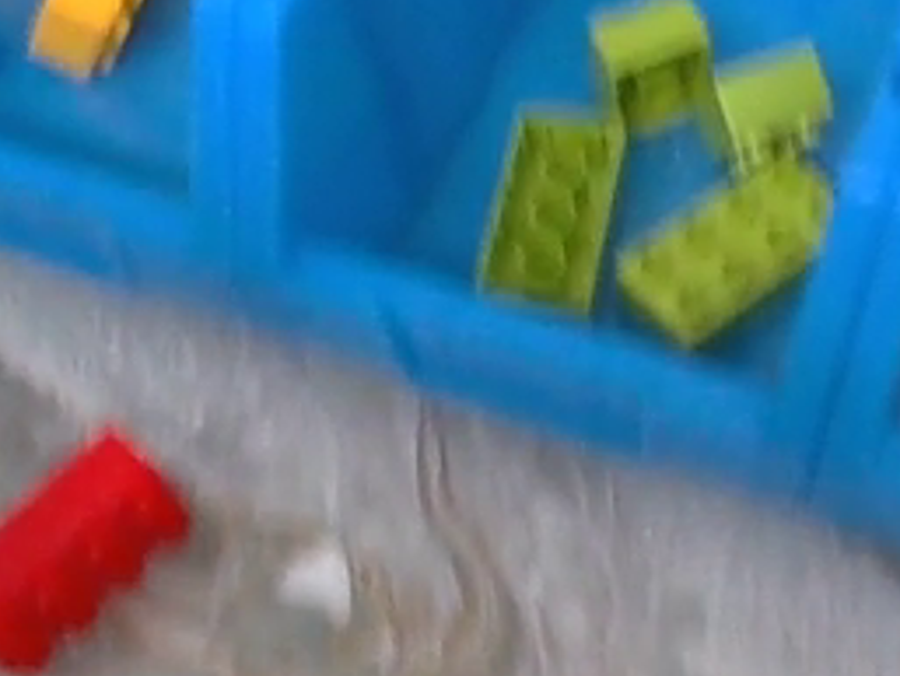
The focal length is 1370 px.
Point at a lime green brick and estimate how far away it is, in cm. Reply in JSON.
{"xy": [649, 47], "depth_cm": 39.7}
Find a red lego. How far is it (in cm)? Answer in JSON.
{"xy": [33, 583], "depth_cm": 33.5}
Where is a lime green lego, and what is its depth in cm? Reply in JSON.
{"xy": [751, 239], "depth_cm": 38.2}
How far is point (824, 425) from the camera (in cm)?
31.0
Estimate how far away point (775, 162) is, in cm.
39.1
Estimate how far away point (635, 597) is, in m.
0.361
